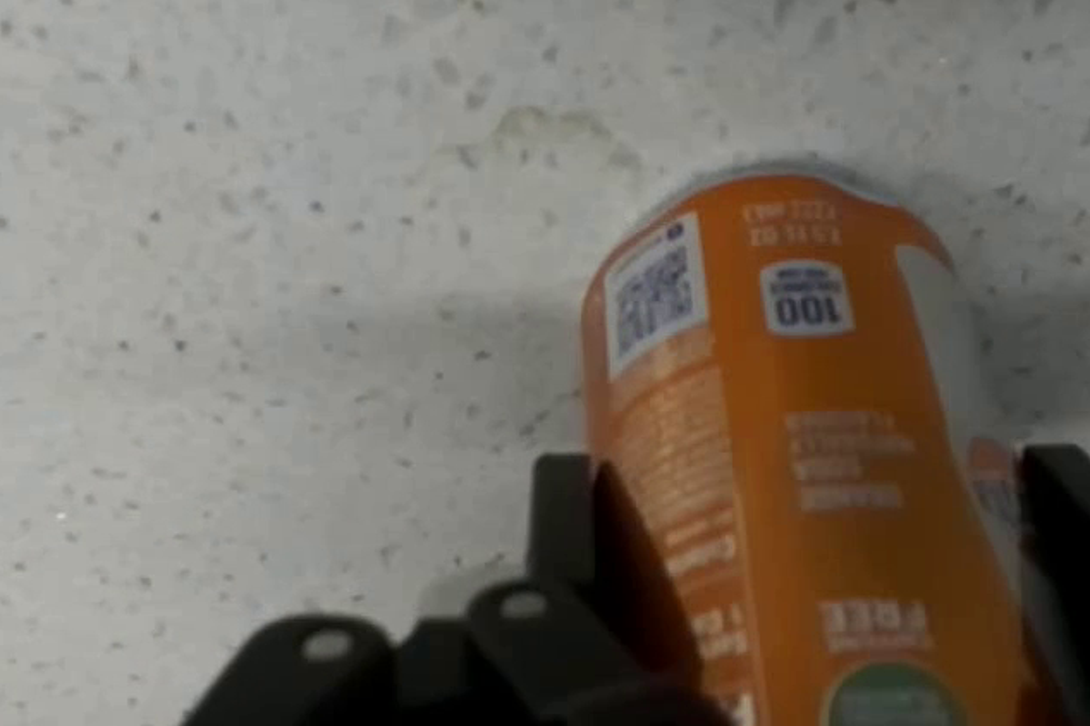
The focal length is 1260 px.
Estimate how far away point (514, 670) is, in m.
0.113
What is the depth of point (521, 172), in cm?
17.2
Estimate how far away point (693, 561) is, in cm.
13.8
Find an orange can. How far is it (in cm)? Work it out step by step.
Location: (815, 379)
Edges: (625, 550), (1008, 452)
Apparent size = √((1008 - 625)² + (550 - 452)²) = 395 px
Actual size ≈ 4.7 cm
Distance from the camera = focal length · actual size / apparent size = 1260 · 4.7 / 395 = 15.0 cm
